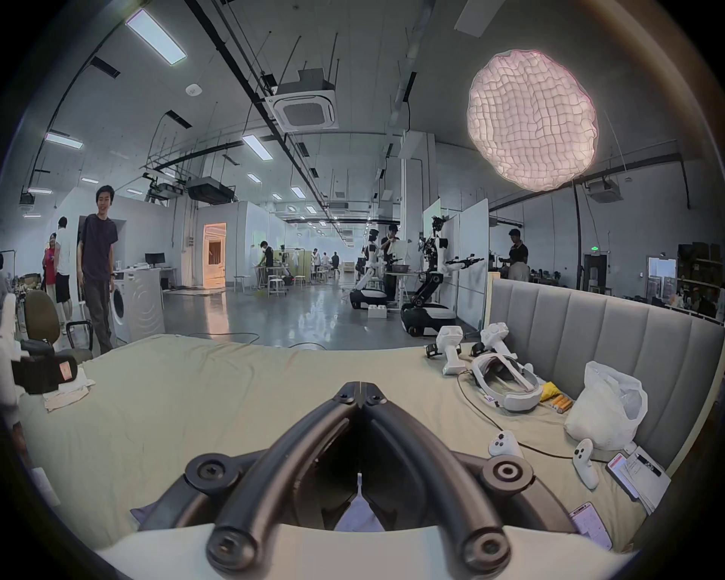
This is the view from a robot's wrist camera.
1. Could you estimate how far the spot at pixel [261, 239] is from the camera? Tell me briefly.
About 6.87 meters from the camera.
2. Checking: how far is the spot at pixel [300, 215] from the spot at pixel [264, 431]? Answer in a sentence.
I get 7.60 meters.
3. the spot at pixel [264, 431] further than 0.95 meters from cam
No.
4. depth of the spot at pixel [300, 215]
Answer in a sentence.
It's roughly 7.13 meters from the lens.
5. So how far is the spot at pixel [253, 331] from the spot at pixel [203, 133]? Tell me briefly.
Best guess: 5.23 meters.
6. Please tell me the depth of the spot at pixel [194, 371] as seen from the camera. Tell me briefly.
Approximately 0.62 meters.
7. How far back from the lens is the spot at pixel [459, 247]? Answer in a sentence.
I'd estimate 3.23 meters.
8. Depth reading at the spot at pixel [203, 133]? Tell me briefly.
Roughly 3.40 meters from the viewpoint.
